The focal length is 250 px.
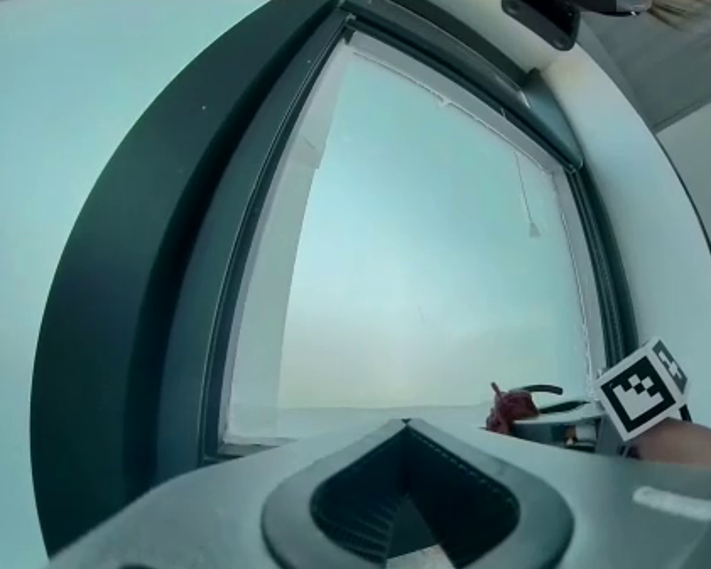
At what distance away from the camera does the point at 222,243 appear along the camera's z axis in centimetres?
19.6

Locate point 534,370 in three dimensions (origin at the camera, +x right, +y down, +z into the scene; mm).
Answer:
(330, 161, 388)

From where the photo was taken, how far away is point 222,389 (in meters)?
0.195

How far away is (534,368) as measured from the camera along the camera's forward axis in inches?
15.33

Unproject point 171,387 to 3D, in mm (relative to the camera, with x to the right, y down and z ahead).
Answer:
(-129, 68, 154)

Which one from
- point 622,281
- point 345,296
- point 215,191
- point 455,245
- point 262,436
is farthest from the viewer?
point 622,281

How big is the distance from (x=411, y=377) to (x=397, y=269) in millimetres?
147

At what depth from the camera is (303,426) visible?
0.250 metres

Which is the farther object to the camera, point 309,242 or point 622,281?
point 622,281

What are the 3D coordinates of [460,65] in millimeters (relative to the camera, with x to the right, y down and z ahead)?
(219, -511, 453)

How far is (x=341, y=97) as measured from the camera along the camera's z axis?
1.366 feet

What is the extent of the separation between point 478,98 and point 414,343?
0.601m

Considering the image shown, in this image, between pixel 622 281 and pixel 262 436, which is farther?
pixel 622 281

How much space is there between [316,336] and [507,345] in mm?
320

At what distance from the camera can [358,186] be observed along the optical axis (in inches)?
14.50

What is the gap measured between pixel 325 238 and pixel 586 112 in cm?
112.4

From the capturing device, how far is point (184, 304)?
17.4 centimetres

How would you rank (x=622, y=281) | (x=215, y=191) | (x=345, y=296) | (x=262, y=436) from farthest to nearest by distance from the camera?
(x=622, y=281)
(x=345, y=296)
(x=262, y=436)
(x=215, y=191)

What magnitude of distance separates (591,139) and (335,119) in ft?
3.012

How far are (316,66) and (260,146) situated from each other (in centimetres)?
22.1

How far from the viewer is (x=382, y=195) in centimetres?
38.0

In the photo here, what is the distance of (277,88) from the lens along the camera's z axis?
26.2 centimetres

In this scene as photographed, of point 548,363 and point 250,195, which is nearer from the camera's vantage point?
point 250,195
